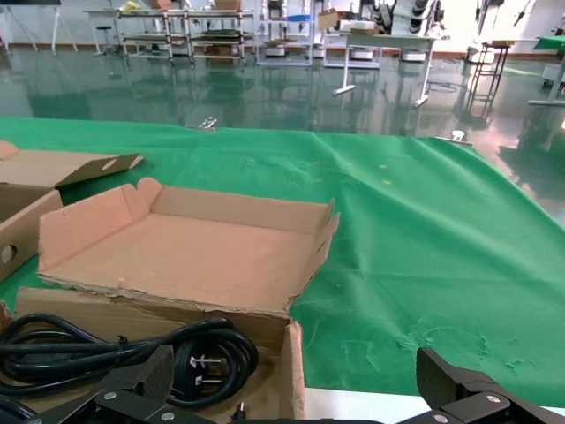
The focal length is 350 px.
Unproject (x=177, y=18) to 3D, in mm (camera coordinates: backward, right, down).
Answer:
(-4411, -1381, -2518)

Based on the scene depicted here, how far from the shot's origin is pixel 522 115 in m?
2.93

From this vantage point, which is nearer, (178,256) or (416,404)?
(416,404)

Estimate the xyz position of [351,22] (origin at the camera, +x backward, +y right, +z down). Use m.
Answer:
(-2.735, 0.538, -1.524)

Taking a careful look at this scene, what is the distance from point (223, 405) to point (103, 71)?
491.4 cm

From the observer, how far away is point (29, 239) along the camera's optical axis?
0.37 metres

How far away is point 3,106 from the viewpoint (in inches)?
121.98

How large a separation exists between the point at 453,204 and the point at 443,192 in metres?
0.03

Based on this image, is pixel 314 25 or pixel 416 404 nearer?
pixel 416 404

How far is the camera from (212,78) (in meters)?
3.93

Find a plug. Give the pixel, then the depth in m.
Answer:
(199, 362), 0.244 m

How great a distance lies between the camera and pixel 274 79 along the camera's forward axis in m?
3.83

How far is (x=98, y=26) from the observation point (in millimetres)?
4764

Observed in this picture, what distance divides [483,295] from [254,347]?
0.22 meters

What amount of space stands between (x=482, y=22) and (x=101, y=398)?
189.46 inches

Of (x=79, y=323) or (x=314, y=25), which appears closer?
(x=79, y=323)

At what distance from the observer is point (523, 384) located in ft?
0.81

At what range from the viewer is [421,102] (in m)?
3.18
